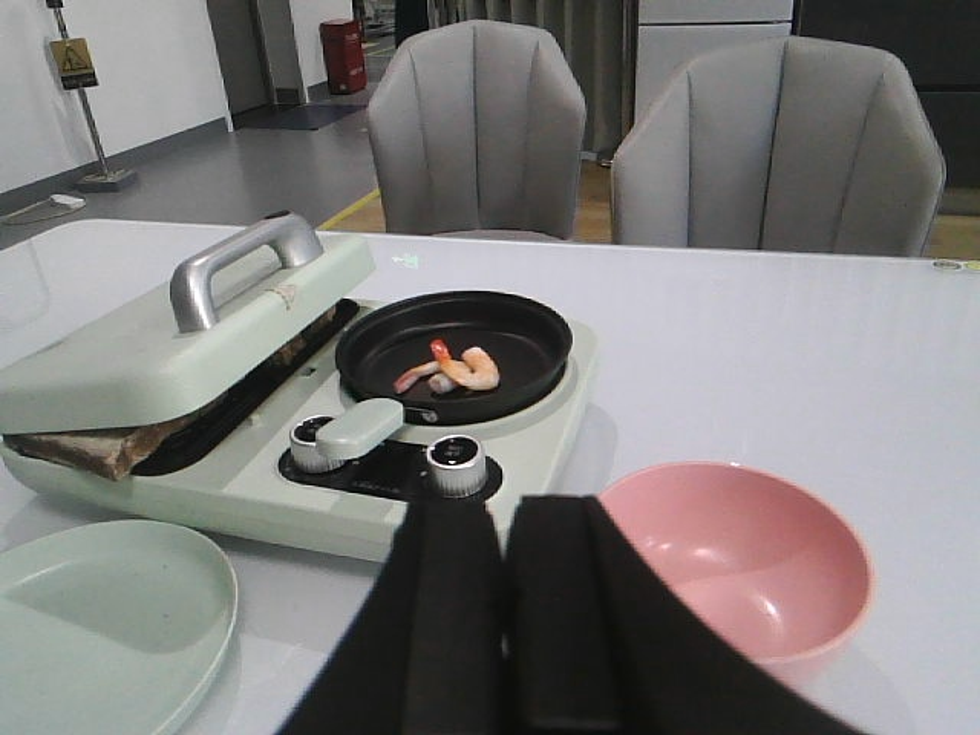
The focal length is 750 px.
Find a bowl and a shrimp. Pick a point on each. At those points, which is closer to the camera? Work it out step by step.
Bowl: pixel (767, 565), depth ≈ 39.9 cm
Shrimp: pixel (478, 374), depth ≈ 50.1 cm
Comparison: 39.9 < 50.1
Answer: bowl
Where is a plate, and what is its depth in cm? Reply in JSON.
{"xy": [120, 608], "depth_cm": 42.1}
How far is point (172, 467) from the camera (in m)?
0.442
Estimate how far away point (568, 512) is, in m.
0.107
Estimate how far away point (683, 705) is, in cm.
6.7
